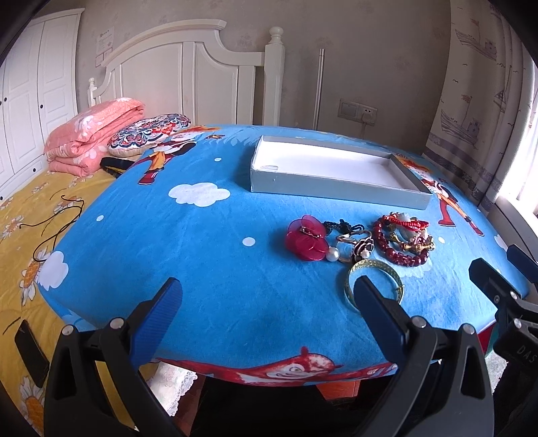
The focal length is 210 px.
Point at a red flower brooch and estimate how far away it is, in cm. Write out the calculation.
Position in the image: (305, 240)
Endpoints: (290, 224), (326, 253)
Size in the image = sqrt((326 - 290)**2 + (253 - 224)**2) = 46 px
True size ~ 4.4 cm
Depth = focal length * true size / size in the image = 210 * 4.4 / 46 = 20.1 cm
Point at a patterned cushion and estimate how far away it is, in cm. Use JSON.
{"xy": [143, 134], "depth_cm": 61.1}
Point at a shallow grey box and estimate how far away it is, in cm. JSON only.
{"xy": [380, 178], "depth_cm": 34.2}
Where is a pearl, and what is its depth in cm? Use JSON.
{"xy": [333, 254], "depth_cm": 18.8}
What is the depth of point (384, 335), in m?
0.070
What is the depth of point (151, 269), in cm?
17.0
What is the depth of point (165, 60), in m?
0.764
